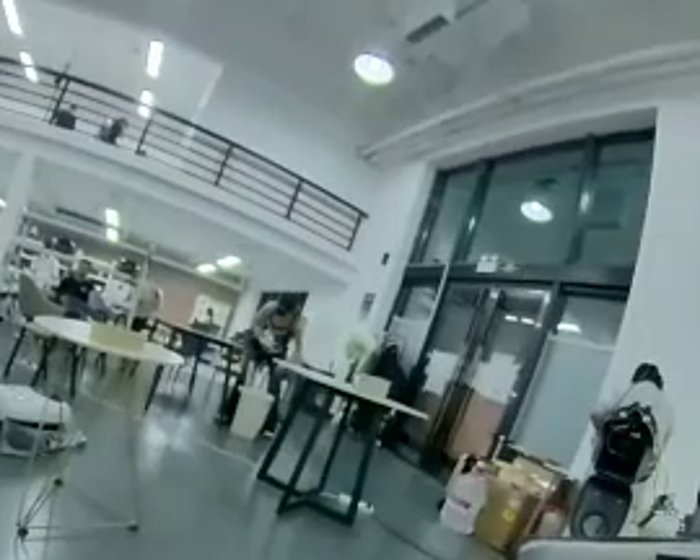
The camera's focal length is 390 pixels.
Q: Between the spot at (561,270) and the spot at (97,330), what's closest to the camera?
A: spot at (97,330)
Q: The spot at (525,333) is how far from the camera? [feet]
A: 15.7
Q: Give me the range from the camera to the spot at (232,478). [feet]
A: 6.8
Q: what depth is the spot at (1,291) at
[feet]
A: 15.3
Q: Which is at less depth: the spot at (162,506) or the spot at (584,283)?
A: spot at (162,506)
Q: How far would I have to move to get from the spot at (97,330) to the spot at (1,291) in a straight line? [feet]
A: 18.8
